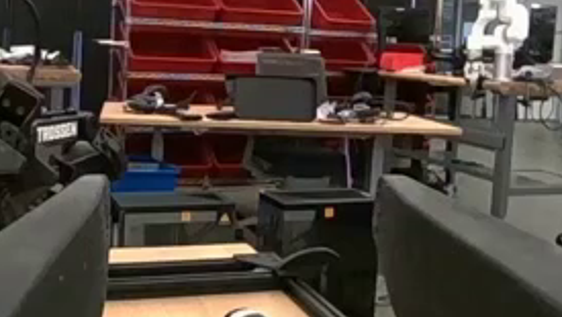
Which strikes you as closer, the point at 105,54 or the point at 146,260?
the point at 146,260

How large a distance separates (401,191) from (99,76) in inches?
152.56

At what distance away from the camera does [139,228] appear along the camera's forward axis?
8.065 ft

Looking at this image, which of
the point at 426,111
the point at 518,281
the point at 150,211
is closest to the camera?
the point at 518,281

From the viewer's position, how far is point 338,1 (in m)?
4.722

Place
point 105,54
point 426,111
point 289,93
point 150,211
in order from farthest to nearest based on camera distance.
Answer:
point 426,111, point 105,54, point 289,93, point 150,211

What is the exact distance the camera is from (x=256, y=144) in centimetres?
371.8

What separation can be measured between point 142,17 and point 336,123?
122.8 centimetres

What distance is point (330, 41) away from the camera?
14.905 ft

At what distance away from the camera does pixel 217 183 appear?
12.209 feet

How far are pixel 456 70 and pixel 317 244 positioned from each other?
7.311 feet

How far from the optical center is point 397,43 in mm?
4840

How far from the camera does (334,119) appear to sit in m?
3.398

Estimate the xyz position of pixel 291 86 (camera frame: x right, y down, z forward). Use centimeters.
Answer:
(4.2, -37.0, 343.7)

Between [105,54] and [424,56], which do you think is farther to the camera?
[424,56]

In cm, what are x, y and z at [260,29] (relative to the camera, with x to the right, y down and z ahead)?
(-13.0, -77.8, 398.2)

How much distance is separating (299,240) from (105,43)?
1668 mm

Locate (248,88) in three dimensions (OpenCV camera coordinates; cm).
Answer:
(-17.5, -35.7, 339.1)

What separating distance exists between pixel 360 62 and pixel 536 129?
56.60 inches

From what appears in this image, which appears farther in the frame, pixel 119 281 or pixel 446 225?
pixel 119 281

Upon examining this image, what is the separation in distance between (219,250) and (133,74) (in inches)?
107.77

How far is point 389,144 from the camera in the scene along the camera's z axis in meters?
3.725

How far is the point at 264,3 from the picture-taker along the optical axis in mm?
4041
